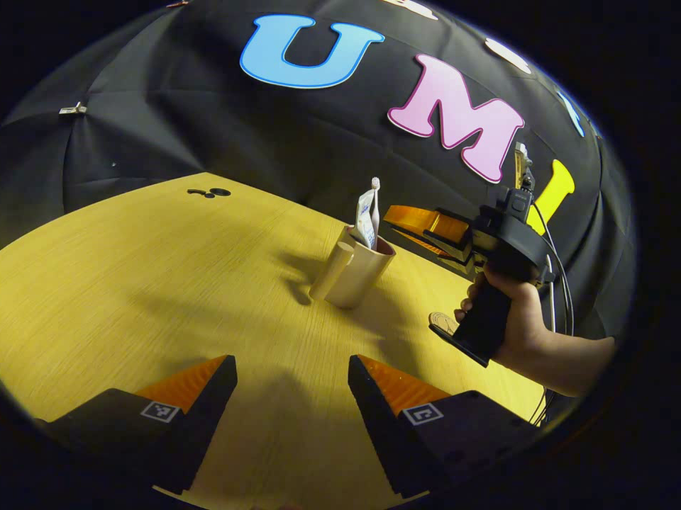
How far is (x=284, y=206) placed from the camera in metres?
0.543

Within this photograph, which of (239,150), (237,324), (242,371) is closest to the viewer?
(242,371)

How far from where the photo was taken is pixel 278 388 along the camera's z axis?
0.509 ft

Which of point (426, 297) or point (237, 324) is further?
point (426, 297)

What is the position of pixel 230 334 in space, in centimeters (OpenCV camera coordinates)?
(-9.9, 8.5, 18.0)

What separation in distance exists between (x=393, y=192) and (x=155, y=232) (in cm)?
51.8

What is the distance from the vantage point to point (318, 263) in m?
0.373

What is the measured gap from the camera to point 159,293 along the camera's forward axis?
171mm

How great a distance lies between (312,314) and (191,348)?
0.144 m

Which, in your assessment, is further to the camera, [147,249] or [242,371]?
[147,249]

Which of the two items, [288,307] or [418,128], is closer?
[288,307]

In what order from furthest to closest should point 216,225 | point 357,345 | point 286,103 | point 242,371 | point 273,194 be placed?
point 273,194 > point 286,103 > point 216,225 > point 357,345 > point 242,371

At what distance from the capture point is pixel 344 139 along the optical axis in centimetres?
46.4

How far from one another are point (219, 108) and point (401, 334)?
0.671m

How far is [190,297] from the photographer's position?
0.191m

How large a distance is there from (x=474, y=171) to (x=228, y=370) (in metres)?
0.645

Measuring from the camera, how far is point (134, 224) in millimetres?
225

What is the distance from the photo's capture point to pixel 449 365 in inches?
11.00

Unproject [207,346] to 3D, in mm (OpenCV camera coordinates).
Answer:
(-111, 91, 157)

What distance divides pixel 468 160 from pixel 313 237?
0.449 meters

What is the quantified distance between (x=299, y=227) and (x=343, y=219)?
18.4 cm

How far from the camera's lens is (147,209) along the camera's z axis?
0.267m

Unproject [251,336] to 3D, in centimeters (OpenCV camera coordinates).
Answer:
(-8.2, 8.9, 19.0)
